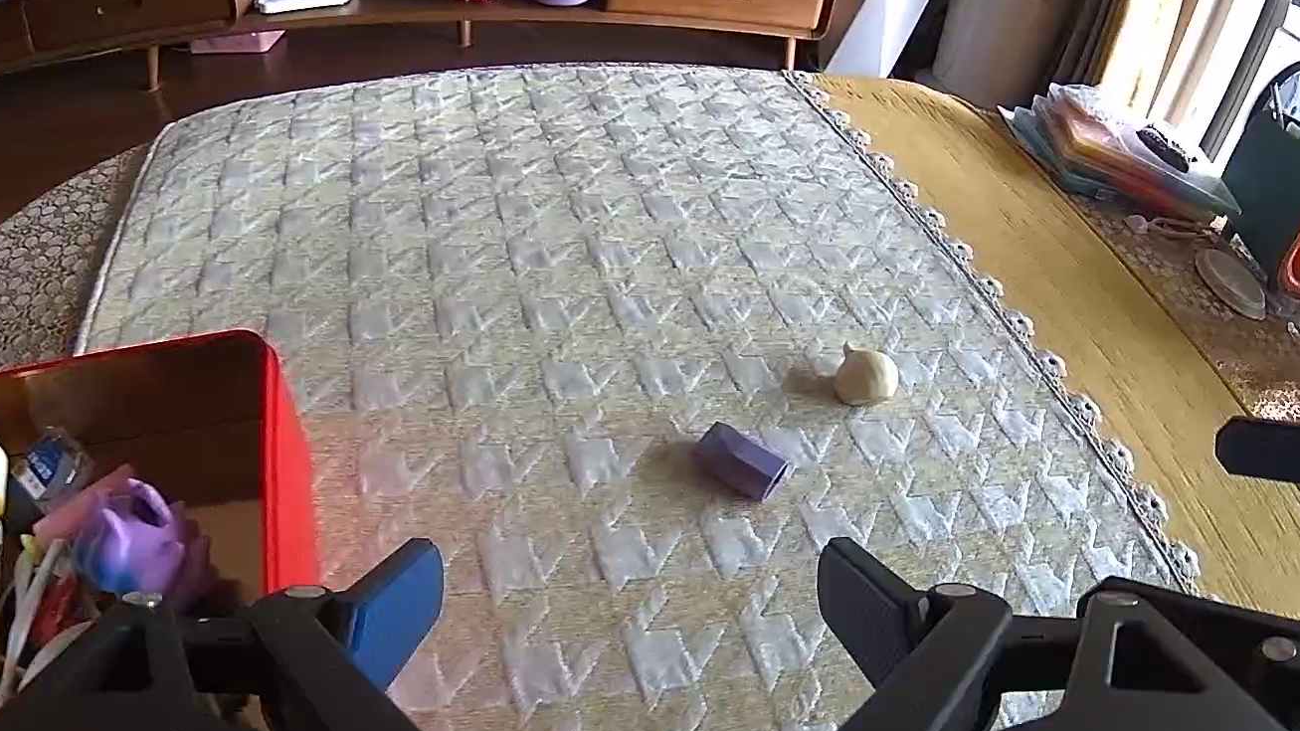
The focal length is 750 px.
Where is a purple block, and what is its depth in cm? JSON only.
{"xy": [742, 461], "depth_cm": 29.6}
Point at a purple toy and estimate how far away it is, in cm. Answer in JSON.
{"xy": [133, 526], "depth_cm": 19.6}
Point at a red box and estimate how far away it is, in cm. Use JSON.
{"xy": [287, 447], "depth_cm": 24.2}
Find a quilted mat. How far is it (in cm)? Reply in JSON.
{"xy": [491, 228], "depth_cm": 40.7}
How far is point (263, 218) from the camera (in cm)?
39.2
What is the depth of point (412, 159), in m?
0.447
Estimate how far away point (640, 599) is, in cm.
26.6
